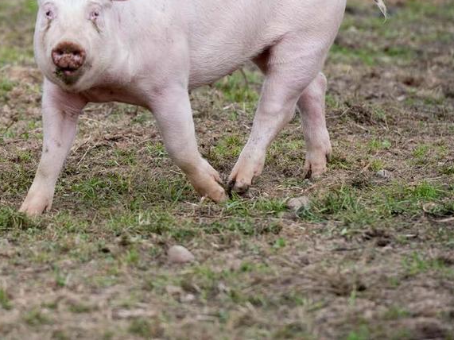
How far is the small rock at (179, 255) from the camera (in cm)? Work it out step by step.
Edge pixels: (166, 254), (195, 257)
True span ≈ 9.4 cm
Apparent span = √((195 - 166)² + (257 - 254)²) = 29 px
Focal length ≈ 2220 px
Depth = focal length · true span / apparent span = 2220 · 9.4 / 29 = 719.6 cm
